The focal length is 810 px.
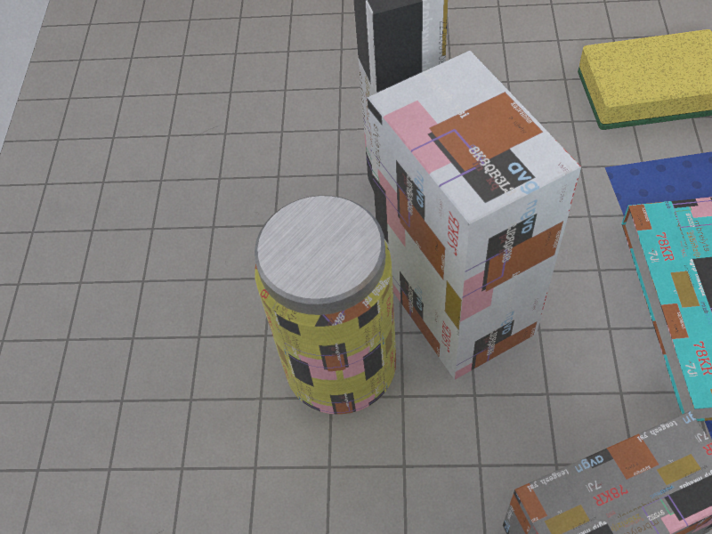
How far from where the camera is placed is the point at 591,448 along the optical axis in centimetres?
49.3

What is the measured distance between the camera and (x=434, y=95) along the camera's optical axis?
421mm

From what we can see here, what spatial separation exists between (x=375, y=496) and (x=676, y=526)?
0.563 feet

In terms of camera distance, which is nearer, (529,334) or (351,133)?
(529,334)

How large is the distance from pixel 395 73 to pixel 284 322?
0.552 feet

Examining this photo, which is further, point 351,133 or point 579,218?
point 351,133

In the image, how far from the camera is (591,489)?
0.410 metres

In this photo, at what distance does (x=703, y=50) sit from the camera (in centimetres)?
62.8

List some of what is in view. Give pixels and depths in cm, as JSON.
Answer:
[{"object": "sponge", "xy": [649, 79], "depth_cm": 61.5}, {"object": "box", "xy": [468, 207], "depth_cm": 38.1}, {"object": "jar", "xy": [328, 301], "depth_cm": 39.7}]

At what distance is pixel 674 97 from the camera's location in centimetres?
60.6

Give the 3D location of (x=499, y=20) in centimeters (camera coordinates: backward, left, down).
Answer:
(-70.3, -12.5, -21.5)

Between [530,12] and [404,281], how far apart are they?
1.046 feet

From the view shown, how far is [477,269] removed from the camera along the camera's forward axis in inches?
16.40

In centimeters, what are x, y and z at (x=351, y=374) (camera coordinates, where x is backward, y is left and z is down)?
(-46.3, 0.2, 6.2)

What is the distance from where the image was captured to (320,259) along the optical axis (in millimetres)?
409

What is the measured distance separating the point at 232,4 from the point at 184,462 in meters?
0.429

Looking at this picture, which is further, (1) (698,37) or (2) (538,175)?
(1) (698,37)

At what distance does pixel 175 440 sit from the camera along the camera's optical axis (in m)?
0.513
